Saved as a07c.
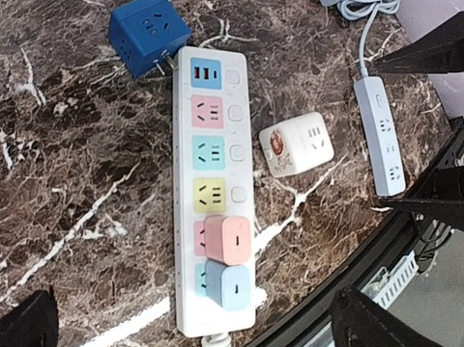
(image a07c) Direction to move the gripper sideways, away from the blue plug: right.
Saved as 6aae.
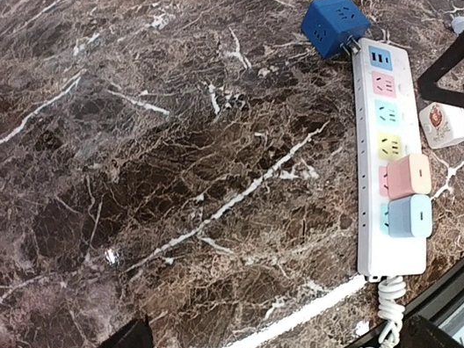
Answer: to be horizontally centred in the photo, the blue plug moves left.
